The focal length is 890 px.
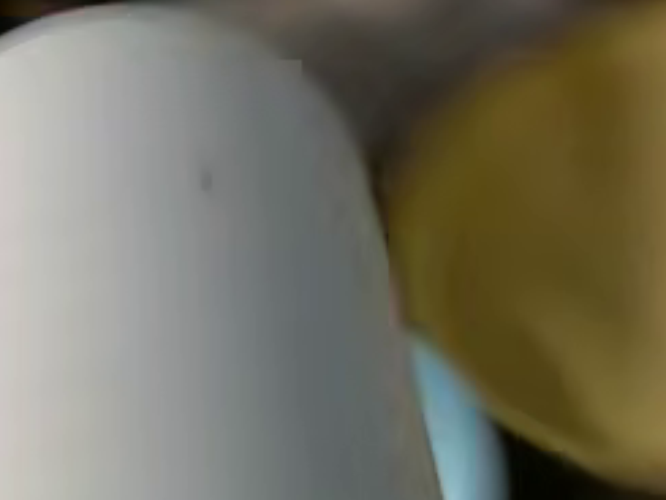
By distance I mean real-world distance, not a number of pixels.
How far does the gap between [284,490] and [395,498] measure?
12 mm

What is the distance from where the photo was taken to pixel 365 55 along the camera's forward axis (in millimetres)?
406

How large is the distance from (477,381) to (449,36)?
16.1 centimetres

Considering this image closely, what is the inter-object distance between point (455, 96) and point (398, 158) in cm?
3.5

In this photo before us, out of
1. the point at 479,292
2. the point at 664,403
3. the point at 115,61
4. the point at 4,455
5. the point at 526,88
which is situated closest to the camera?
the point at 4,455

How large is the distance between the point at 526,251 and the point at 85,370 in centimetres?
27.4

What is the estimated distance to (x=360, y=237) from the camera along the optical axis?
0.097m

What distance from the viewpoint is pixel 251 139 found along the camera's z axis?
0.092 meters

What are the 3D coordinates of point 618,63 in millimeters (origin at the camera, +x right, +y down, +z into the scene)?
(101, -68, 361)

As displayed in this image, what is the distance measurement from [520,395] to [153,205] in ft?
0.778

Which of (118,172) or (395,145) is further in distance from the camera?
(395,145)

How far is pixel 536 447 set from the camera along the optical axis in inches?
11.53

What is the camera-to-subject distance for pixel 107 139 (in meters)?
0.085

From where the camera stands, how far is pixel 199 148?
0.088 meters

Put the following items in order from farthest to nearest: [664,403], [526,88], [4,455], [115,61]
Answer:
[526,88], [664,403], [115,61], [4,455]

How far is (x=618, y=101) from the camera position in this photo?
35.3 cm

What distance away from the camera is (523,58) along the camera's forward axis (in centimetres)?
37.4

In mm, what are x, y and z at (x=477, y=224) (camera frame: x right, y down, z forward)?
(50, -9, 343)

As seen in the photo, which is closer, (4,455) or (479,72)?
(4,455)

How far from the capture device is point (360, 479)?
0.077m

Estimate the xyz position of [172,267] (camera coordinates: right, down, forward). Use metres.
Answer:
(-0.014, 0.002, 0.079)
